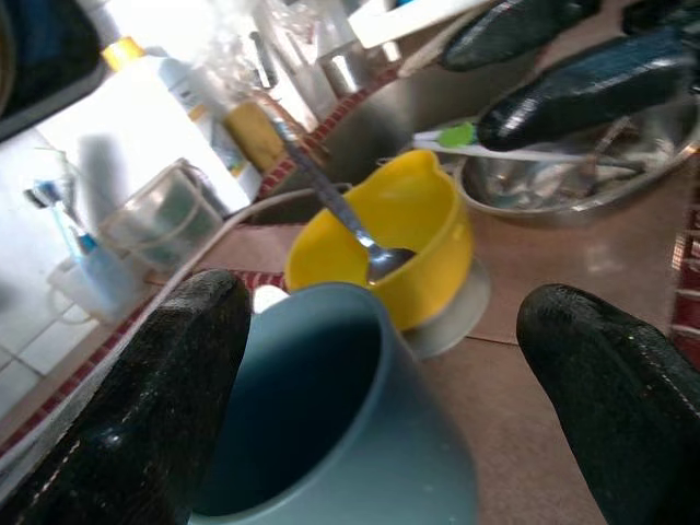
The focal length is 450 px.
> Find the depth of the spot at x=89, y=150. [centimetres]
52.4 centimetres
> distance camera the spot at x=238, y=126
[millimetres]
632 millimetres
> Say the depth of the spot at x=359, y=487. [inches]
4.7 inches
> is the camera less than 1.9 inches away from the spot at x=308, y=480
no
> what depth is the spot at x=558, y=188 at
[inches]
10.8 inches
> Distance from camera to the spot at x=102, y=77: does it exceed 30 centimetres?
yes
